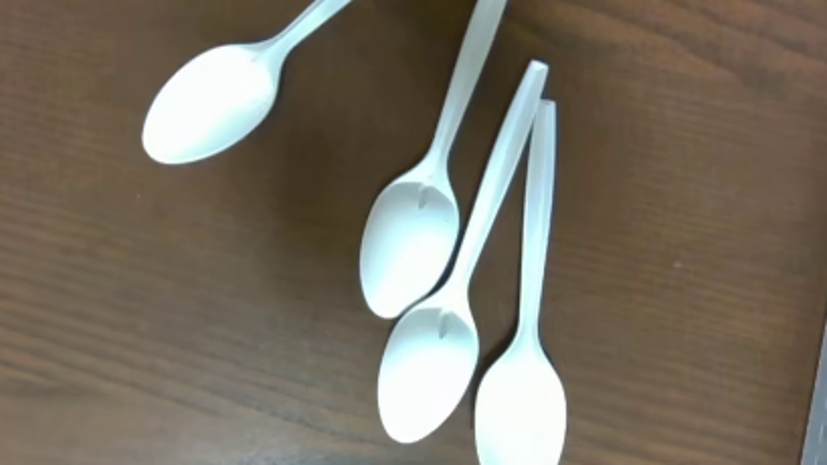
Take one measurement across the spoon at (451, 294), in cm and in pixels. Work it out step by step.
Real size ≈ 16.4 cm
Endpoints: (402, 442), (524, 76)
Size in the image = √((524 − 402)² + (442 − 76)²) = 386 px
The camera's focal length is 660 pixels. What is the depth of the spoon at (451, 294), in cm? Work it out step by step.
Distance from the camera = focal length × real size ÷ size in the image = 660 × 16.4 ÷ 386 = 28.0 cm
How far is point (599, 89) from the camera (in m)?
0.282
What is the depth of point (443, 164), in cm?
27.5
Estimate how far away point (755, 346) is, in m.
0.283
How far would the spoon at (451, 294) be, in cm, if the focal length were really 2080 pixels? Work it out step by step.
Distance from the camera = focal length × real size ÷ size in the image = 2080 × 16.4 ÷ 386 = 88.4 cm
